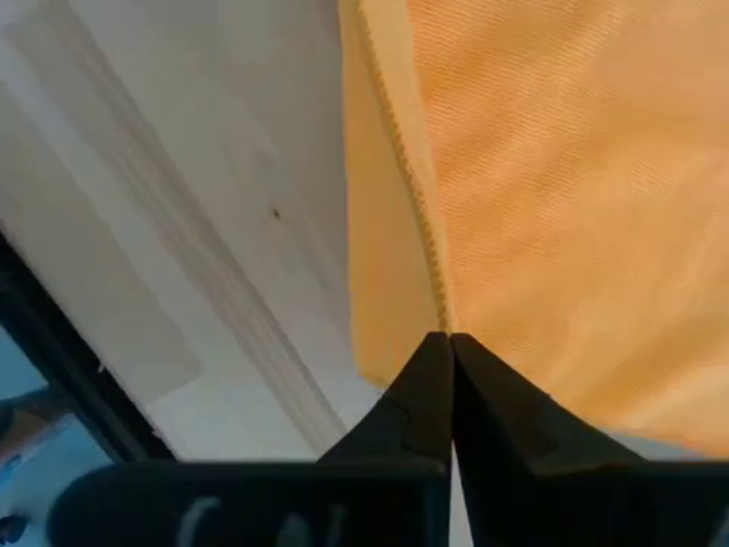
Operator: Check whether point x=476, y=47 lies at a greater depth than point x=321, y=289. Return a boolean.
Robot: False
Operator: Estimate how far point x=290, y=70 lies from point x=442, y=169 in the physical scene. Answer in a sentence.
Robot: The segment joining point x=442, y=169 and point x=290, y=70 has a length of 8cm.
Operator: How far is point x=442, y=169 from where the picture was taken? Answer in a sentence.
Robot: From the viewpoint of this photo, point x=442, y=169 is 23cm away.
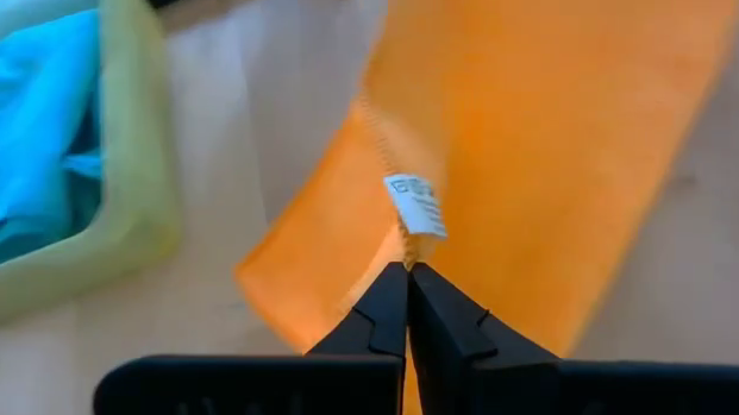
Operator: Check whether point x=169, y=43 lies at a greater depth than point x=569, y=45. Return a boolean.
Robot: True
Operator: Estimate how far point x=321, y=208 lies from point x=508, y=291 in the physical scene. Answer in a sentence.
Robot: The segment joining point x=508, y=291 and point x=321, y=208 has a length of 12cm.
Operator: How far is point x=151, y=177 from where the picture was taken? Answer in a sentence.
Robot: From the viewpoint of this photo, point x=151, y=177 is 25cm away.
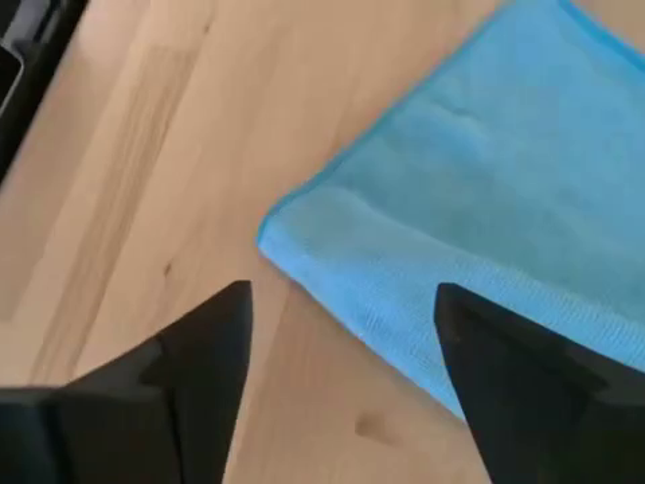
Operator: Check whether point x=613, y=28 lies at a greater depth than point x=513, y=422. Return a boolean.
Robot: True
Operator: Estimate how far point x=513, y=422 lies from point x=347, y=234 in the physical scene. Answer in a sentence.
Robot: The segment joining point x=347, y=234 and point x=513, y=422 has a length of 14cm.
Operator: How far is point x=90, y=347 from where the picture was taken? Answer in a sentence.
Robot: From the viewpoint of this photo, point x=90, y=347 is 21cm away.
